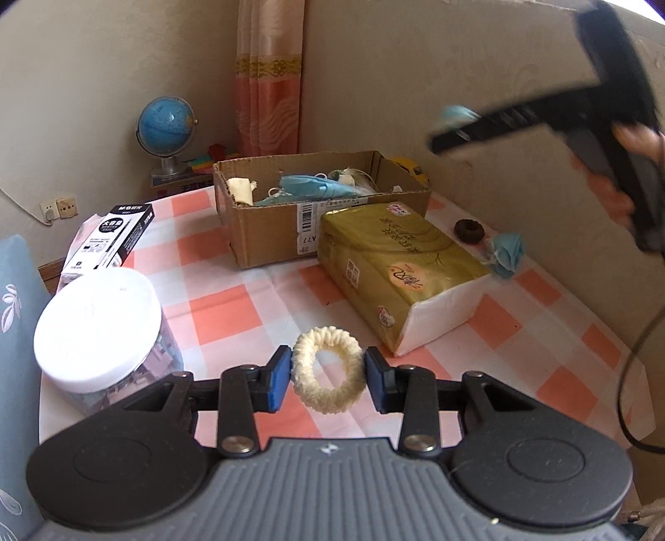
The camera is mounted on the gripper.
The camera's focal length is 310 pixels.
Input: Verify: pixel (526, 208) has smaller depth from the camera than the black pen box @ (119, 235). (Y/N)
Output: N.
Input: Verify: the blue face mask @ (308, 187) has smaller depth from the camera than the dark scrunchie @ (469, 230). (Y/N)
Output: Y.
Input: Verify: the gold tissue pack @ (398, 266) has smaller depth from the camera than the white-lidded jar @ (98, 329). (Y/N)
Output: N.
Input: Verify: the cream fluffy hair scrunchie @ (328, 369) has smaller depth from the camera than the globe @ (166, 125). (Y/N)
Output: Y.
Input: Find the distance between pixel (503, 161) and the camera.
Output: 37.1 cm.
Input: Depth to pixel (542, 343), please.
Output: 24.7 cm.
